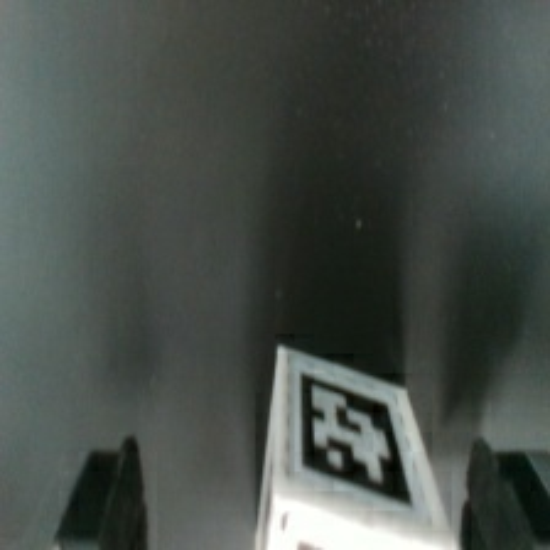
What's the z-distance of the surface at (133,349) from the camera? It's 3.6 in away.
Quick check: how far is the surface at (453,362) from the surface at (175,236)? Close to 2.6 in.
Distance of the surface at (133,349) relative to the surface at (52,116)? Roughly 1.3 in.
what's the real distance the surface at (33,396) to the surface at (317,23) About 3.2 in, straight-line.
